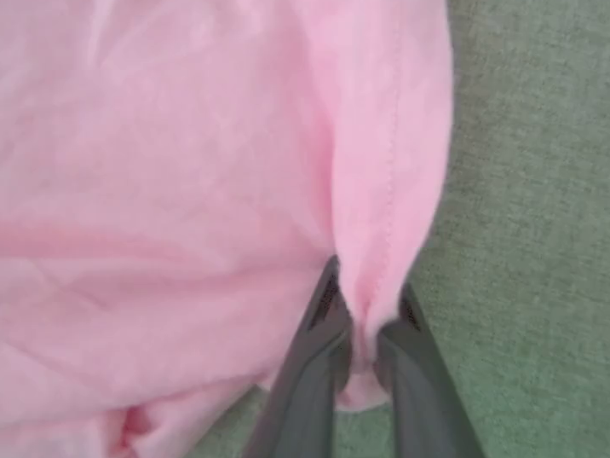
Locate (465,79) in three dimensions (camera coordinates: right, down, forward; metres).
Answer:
(0.043, -0.040, 0.106)

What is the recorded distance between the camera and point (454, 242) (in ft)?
0.338

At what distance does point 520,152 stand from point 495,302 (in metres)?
0.040

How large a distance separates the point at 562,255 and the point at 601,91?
0.046 metres

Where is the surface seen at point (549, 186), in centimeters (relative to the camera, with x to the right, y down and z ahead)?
(6.3, -1.1, 10.1)

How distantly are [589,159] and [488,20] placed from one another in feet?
0.153

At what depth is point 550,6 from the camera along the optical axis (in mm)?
106

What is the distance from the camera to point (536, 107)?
104 mm

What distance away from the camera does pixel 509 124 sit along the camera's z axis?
0.104m

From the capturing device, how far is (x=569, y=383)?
98mm

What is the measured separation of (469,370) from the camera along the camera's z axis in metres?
0.101

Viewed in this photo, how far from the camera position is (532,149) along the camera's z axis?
10.3 cm

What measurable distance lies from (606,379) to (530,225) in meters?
0.043

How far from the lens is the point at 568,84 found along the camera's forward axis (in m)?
0.103

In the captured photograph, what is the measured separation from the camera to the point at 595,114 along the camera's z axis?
0.102 m

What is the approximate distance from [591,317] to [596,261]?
0.047ft

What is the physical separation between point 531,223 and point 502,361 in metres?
0.035

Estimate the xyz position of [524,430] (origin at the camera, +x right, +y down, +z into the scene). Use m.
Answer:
(0.054, 0.050, 0.098)
